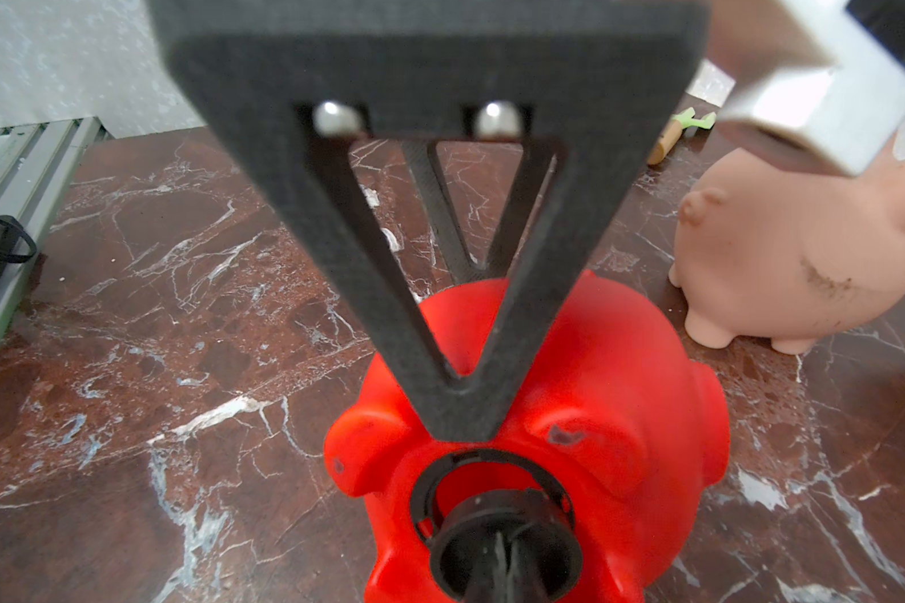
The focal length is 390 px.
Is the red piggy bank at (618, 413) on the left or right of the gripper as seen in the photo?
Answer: Right.
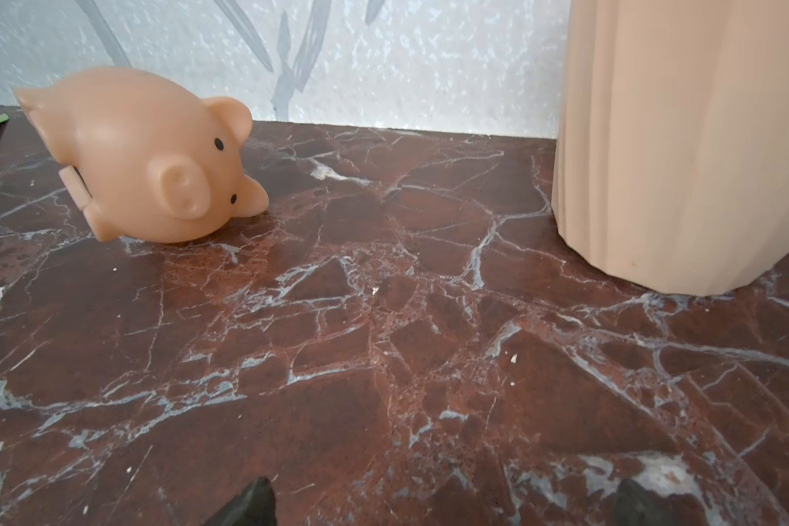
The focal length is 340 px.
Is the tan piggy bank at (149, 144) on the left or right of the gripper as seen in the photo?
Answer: Left.
